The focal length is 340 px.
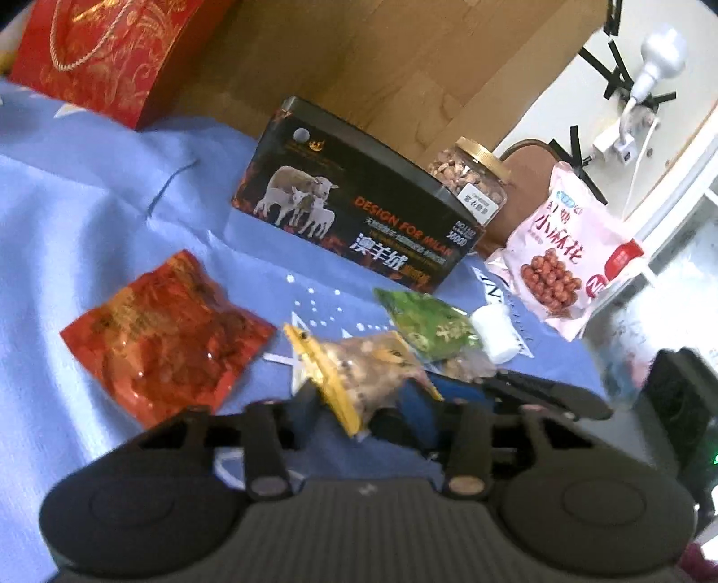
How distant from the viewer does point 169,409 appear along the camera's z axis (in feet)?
0.356

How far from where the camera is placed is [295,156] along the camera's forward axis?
21.2 centimetres

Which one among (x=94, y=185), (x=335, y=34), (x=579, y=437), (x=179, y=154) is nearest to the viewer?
(x=579, y=437)

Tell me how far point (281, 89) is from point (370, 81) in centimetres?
11.0

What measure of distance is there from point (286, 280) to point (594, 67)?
569mm

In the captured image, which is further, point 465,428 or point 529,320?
point 529,320

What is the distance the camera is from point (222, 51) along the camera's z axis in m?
0.277

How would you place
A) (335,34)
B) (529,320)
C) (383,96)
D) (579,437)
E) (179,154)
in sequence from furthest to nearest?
(529,320) → (383,96) → (335,34) → (179,154) → (579,437)

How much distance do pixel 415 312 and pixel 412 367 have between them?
3.94 inches

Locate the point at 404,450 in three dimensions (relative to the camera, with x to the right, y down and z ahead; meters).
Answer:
(0.020, 0.078, 0.171)

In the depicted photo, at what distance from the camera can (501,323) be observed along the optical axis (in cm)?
28.6

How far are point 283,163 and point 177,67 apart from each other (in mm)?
176

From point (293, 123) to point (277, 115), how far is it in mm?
13

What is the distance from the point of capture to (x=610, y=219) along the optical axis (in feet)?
1.396

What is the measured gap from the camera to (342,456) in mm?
146

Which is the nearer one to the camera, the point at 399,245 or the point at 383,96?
the point at 399,245

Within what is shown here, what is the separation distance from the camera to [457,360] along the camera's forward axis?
0.248 meters

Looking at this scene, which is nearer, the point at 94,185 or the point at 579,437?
the point at 579,437

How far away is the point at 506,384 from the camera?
19.2 cm

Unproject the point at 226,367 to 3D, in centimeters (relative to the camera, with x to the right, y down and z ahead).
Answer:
(-6.3, 2.7, 13.8)

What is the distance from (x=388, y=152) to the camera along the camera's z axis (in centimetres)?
33.4

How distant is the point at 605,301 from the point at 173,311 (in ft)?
2.701

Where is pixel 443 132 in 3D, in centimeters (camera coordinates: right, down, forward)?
(10.5, -24.5, 41.2)
